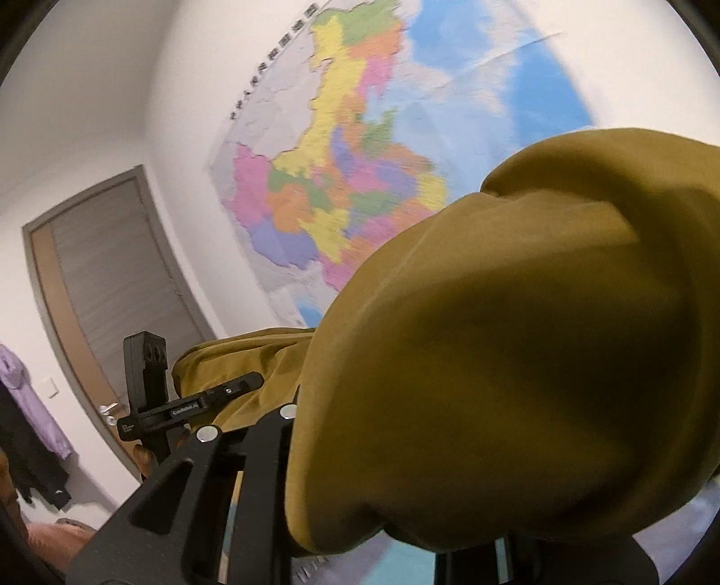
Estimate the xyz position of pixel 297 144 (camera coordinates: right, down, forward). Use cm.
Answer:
(-14.0, -31.1, 51.2)

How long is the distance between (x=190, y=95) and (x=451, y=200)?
1050mm

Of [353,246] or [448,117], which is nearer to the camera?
[448,117]

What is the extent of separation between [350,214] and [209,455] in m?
0.490

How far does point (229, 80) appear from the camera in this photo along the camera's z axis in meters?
0.546

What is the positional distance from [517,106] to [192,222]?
1290 millimetres

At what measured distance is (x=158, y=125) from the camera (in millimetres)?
1000

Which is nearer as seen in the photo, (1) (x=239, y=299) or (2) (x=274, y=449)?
(2) (x=274, y=449)

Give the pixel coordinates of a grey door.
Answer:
(104, 288)

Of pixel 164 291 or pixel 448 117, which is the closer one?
pixel 448 117

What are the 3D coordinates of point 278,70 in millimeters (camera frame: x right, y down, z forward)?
(-191, -494, 448)

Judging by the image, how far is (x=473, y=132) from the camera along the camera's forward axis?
313mm

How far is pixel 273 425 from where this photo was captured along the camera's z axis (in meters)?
0.073

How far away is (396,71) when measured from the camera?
32.9cm

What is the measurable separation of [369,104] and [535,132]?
0.265 metres

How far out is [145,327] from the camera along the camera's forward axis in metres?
1.137

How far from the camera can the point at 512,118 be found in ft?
0.887

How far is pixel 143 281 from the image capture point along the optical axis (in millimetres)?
1181
